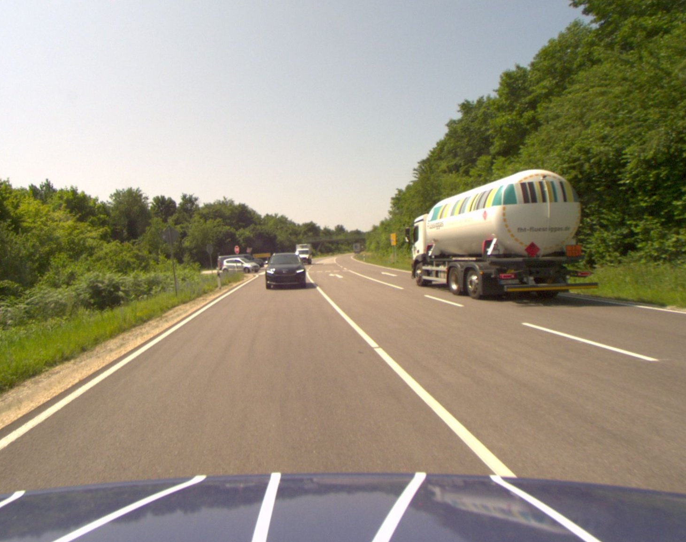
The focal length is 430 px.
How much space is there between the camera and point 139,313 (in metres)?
11.7

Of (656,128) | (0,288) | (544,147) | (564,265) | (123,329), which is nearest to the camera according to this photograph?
(123,329)

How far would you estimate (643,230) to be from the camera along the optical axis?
711 inches

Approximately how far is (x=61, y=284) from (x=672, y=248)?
912 inches

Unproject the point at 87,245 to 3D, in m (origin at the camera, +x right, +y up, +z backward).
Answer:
(-13.70, 1.34, -20.83)

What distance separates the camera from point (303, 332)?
923cm

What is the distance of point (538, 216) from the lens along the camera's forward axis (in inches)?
418

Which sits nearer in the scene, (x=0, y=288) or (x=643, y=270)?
(x=0, y=288)

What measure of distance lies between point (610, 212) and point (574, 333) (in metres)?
3.30

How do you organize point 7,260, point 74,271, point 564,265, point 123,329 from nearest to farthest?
1. point 123,329
2. point 564,265
3. point 7,260
4. point 74,271

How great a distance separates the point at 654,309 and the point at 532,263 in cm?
400

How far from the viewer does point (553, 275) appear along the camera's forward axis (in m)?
11.1

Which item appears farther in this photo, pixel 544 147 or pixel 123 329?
pixel 544 147

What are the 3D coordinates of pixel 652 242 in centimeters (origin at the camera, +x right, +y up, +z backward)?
(1123, 111, -1796)

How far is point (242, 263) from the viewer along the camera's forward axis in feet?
134

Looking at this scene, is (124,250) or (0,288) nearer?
(0,288)

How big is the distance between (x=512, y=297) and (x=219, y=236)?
65155 millimetres

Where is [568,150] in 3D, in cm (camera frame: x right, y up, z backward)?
(970, 537, -2073)

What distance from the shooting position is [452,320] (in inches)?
415

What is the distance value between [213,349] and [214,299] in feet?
31.6

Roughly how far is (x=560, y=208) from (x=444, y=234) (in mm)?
5377

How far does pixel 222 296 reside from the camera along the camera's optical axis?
692 inches

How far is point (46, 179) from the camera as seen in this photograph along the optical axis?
191 feet
